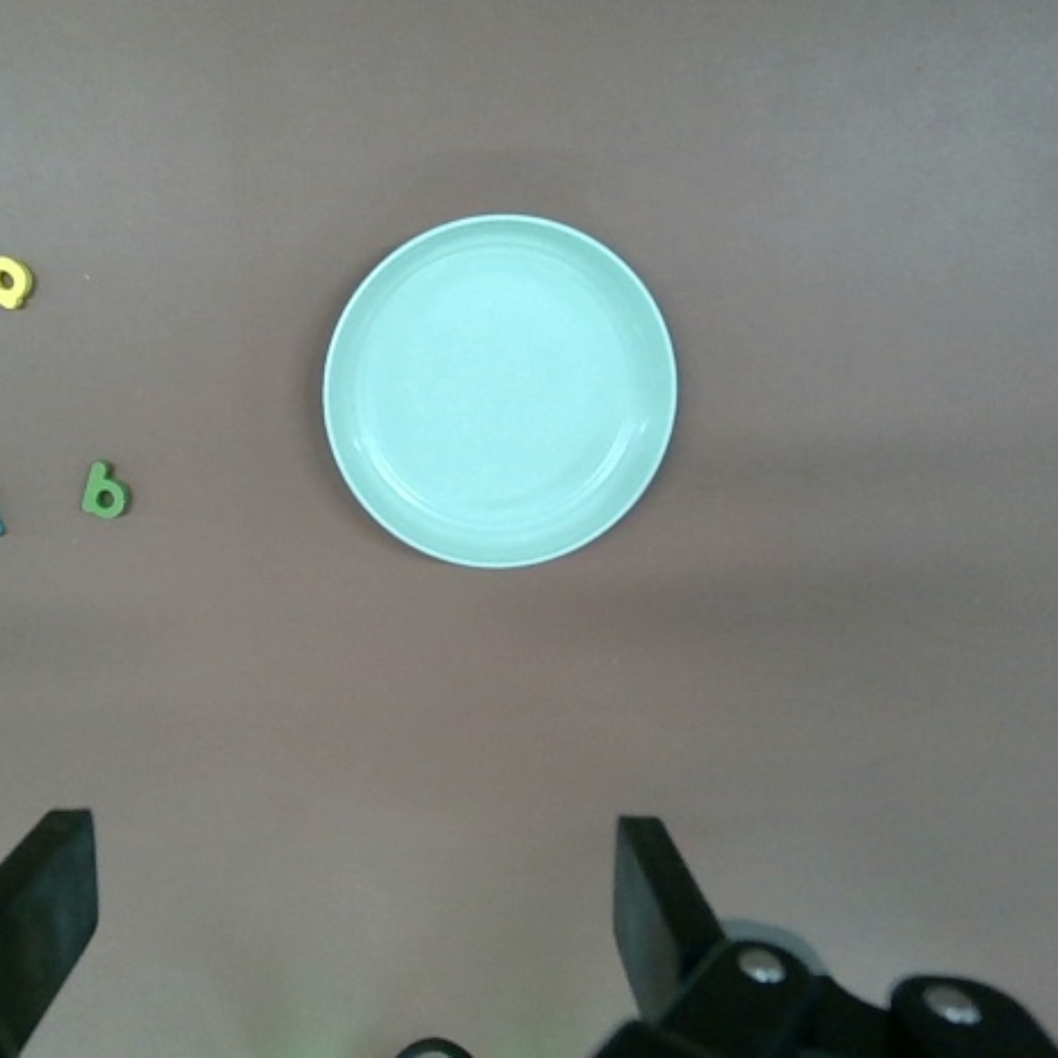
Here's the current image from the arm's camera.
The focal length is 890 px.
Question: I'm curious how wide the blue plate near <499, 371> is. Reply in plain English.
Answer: Close to 19.7cm.

